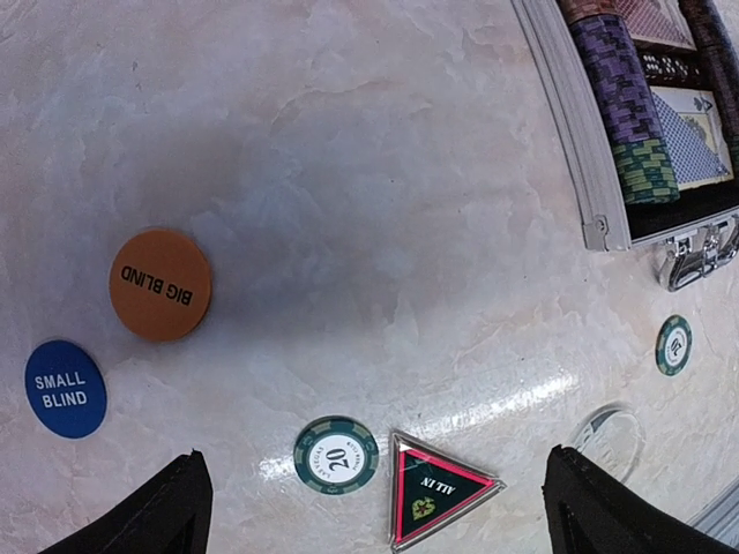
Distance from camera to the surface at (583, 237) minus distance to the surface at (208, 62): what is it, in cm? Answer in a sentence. That's about 3.8 centimeters.
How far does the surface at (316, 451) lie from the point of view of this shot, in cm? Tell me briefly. Close to 17.5 centimeters.
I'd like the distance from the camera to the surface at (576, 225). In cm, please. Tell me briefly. Estimated at 20.0 centimeters.
